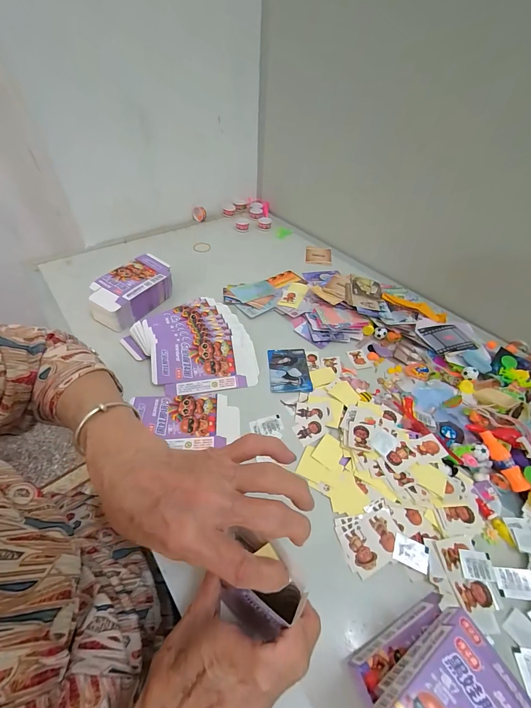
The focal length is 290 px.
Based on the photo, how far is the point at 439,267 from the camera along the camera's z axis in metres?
0.542

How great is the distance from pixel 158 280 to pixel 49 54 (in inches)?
15.28

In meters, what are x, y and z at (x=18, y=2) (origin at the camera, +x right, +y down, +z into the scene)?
(-0.359, -0.510, 0.417)

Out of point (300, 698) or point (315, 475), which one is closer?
point (300, 698)

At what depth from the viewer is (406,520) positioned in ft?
1.012

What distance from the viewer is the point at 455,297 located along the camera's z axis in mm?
588

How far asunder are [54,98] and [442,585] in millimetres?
922

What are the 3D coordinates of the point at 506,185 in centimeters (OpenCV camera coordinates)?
(31.1, -21.7, 37.1)

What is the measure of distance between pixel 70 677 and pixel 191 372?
0.309m

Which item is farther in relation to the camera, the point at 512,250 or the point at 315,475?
the point at 512,250

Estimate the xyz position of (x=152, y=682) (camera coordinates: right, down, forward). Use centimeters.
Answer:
(-7.9, 22.9, 20.1)

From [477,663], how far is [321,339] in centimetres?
38.5

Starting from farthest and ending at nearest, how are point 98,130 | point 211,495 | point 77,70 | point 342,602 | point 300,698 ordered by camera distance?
1. point 98,130
2. point 77,70
3. point 342,602
4. point 300,698
5. point 211,495

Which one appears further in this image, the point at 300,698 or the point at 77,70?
the point at 77,70

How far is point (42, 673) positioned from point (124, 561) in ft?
0.394

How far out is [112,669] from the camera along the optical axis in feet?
0.800

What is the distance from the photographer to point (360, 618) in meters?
0.259

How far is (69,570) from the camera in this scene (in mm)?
224

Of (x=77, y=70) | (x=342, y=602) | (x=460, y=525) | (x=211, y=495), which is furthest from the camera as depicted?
(x=77, y=70)

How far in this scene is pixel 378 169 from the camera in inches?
17.40

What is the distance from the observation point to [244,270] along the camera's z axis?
2.538 feet

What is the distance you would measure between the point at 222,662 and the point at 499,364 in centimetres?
53.1

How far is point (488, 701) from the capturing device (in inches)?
7.26
